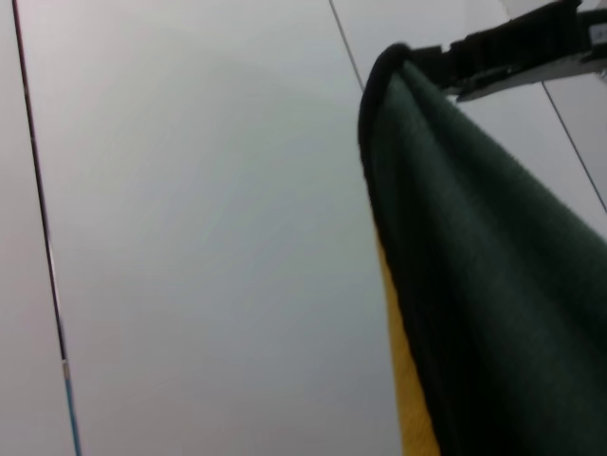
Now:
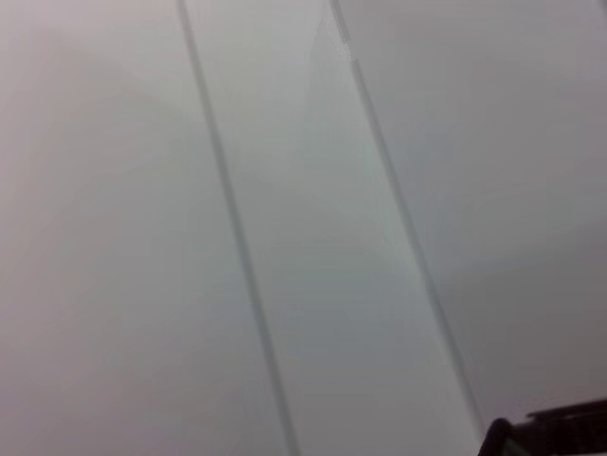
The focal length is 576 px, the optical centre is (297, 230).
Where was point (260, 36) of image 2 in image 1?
[414, 13]
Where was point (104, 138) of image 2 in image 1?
[282, 142]
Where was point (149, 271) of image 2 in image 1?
[339, 262]
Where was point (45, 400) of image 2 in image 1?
[267, 387]
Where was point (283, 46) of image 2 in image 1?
[438, 18]
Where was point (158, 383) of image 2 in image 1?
[363, 368]
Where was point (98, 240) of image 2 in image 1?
[290, 238]
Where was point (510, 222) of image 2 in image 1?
out of view
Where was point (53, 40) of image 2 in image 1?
[227, 60]
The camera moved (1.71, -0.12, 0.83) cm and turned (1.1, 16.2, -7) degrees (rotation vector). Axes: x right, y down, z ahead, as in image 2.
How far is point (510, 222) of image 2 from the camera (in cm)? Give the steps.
Same point in image 1: out of view, so can't triangulate
Estimated depth ≈ 80.3 cm
